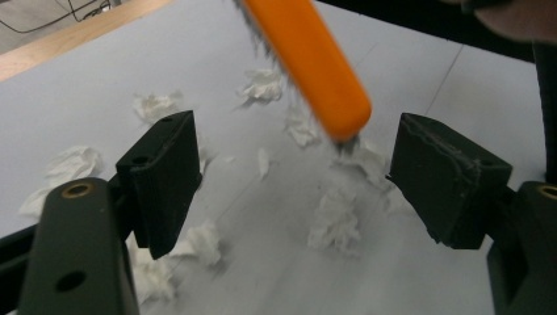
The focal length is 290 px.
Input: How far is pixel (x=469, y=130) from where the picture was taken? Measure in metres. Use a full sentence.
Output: Pixel (x=469, y=130) has a depth from the camera of 0.27 m.
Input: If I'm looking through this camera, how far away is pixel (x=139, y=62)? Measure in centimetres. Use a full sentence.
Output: From where the picture was taken, pixel (x=139, y=62) is about 33 cm away.
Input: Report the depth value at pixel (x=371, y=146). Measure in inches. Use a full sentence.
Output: Along the camera's viewing axis, pixel (x=371, y=146) is 10 in out.
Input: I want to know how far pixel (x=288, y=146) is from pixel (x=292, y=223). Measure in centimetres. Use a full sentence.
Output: The estimated distance from pixel (x=292, y=223) to pixel (x=288, y=146) is 7 cm.
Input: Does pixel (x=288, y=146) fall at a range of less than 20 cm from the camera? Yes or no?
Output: No.
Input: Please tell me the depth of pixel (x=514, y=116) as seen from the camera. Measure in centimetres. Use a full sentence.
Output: From the lens, pixel (x=514, y=116) is about 29 cm away.
